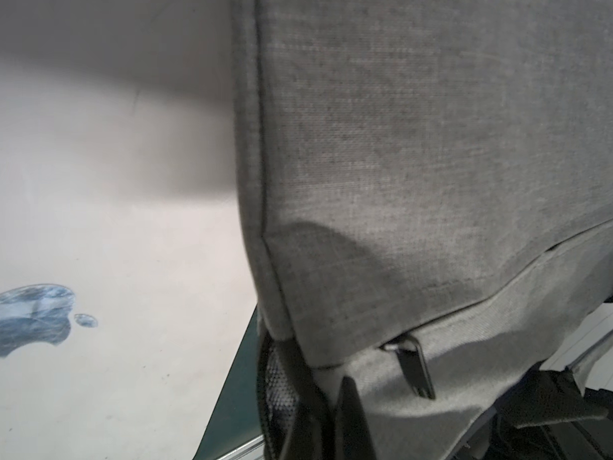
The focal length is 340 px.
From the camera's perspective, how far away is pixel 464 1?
0.082 metres

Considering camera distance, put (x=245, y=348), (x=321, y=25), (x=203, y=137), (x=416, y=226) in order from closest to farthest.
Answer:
1. (x=321, y=25)
2. (x=416, y=226)
3. (x=203, y=137)
4. (x=245, y=348)

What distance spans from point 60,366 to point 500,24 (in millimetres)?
200

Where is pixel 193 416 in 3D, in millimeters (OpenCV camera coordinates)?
(-72, 111, 225)

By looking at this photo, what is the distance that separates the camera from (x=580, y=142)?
0.143 metres

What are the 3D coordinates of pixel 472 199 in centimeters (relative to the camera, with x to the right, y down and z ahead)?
(5.5, -1.0, 10.8)

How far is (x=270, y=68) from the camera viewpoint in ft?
0.230

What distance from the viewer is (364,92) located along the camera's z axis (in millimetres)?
79

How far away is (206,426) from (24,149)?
0.204 m

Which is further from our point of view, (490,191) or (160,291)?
(160,291)

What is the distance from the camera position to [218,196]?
14.9 cm

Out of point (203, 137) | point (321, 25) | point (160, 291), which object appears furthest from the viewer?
point (160, 291)

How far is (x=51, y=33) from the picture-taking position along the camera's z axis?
9.1 cm

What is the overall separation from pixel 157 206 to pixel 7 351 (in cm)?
7.4

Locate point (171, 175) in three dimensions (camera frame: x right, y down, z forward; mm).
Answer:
(-51, -20, 131)

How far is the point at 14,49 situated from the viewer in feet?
0.293

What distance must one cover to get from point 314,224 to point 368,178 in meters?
0.019

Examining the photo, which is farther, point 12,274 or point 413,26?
point 12,274

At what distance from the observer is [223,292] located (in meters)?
0.181

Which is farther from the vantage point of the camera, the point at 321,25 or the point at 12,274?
the point at 12,274

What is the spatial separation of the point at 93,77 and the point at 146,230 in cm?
5.6

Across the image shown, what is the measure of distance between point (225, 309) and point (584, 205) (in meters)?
0.195

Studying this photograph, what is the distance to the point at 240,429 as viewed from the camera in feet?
0.913
